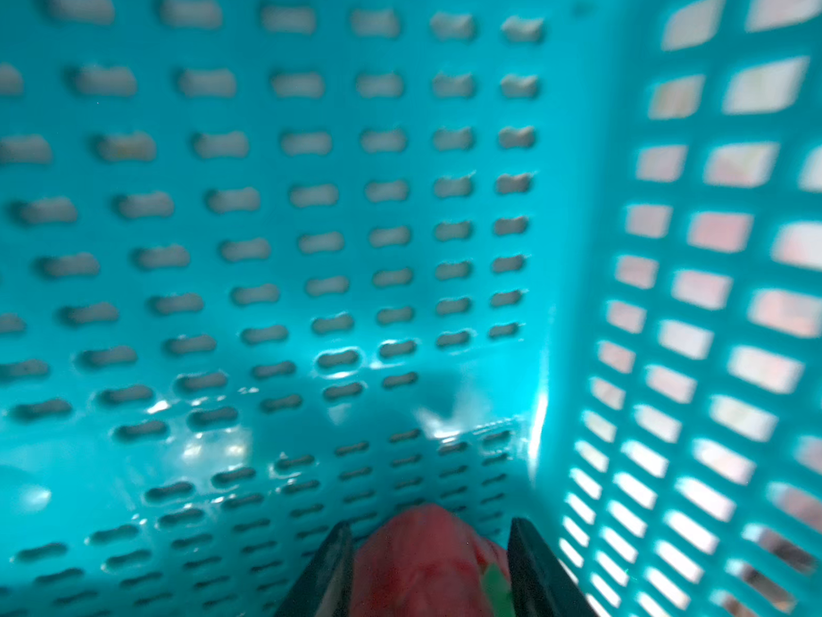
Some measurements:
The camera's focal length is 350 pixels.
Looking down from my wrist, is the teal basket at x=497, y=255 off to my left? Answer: No
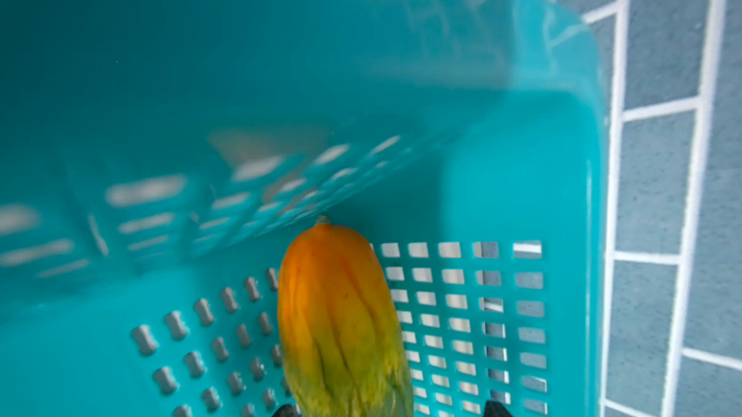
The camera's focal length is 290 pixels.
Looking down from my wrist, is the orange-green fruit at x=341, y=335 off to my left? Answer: Yes
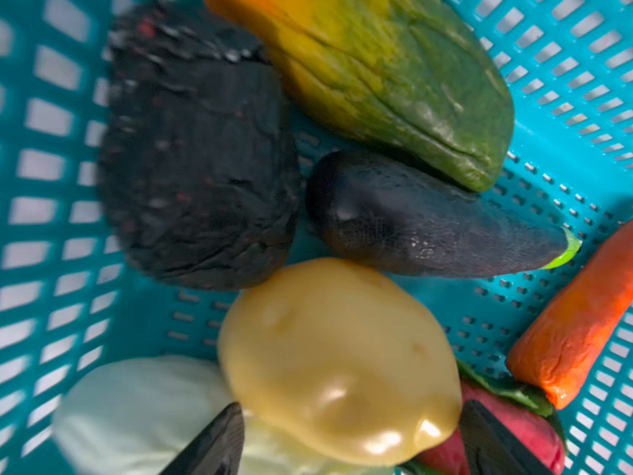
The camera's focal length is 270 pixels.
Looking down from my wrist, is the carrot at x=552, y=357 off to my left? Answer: No
